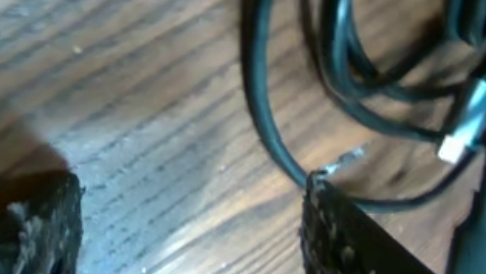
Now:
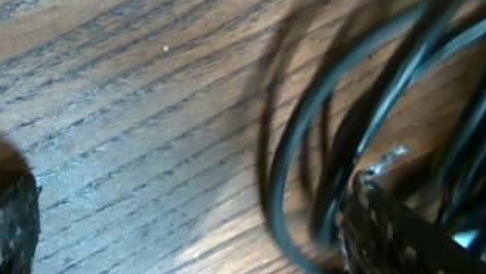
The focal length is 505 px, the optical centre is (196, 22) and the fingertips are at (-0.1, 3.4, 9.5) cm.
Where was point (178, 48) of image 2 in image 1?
[94, 48]
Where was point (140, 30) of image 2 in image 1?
[41, 31]
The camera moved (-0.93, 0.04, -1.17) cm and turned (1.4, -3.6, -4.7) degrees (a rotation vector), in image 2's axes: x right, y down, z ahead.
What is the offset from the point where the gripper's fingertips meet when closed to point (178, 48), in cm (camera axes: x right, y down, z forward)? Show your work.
In image 1: (94, 48)
Lens distortion: small
Corrected for the turn = (94, 48) rotated by (-1.4, 3.6, 4.7) degrees = (124, 53)
Shift in x = 124 - 178 = -54 px
Pixels from centre = 124 - 196 = -72 px
Depth = (focal length × move right - pixels from centre × move ahead) / shift = (505 × (-0.93) - (-72) × (-1.17)) / (-54) = (-469.65 - 84.24) / (-54) = -553.89 / (-54) = 10.3 cm
Right of the camera = (x - centre x) × depth / focal length = (178 - 196) × 10.3 / 505 = -0.4 cm
Down from the camera = (y - centre y) × depth / focal length = (48 - 22) × 10.3 / 505 = 0.5 cm
From the fingertips = (right, down, depth) - fingertips = (-0.4, 0.5, 10.3) - (-0.1, 3.4, 9.5) = (-0.3, -2.9, 0.8) cm
If I closed now, would that point be between the fingertips? no
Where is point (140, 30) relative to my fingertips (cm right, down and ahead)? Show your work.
In image 1: (41, 31)
Lens distortion: small
Corrected for the turn = (41, 31) rotated by (-1.4, 3.6, 4.7) degrees = (74, 32)
Shift in x = 74 - 140 = -66 px
Pixels from centre = 74 - 196 = -122 px
Depth = (focal length × move right - pixels from centre × move ahead) / shift = (505 × (-0.93) - (-122) × (-1.17)) / (-66) = (-469.65 - 142.74) / (-66) = -612.39 / (-66) = 9.3 cm
Right of the camera = (x - centre x) × depth / focal length = (140 - 196) × 9.3 / 505 = -1.0 cm
Down from the camera = (y - centre y) × depth / focal length = (30 - 22) × 9.3 / 505 = 0.1 cm
From the fingertips = (right, down, depth) - fingertips = (-1.0, 0.1, 9.3) - (-0.1, 3.4, 9.5) = (-0.9, -3.3, -0.2) cm
If I closed now, would that point be between the fingertips? no
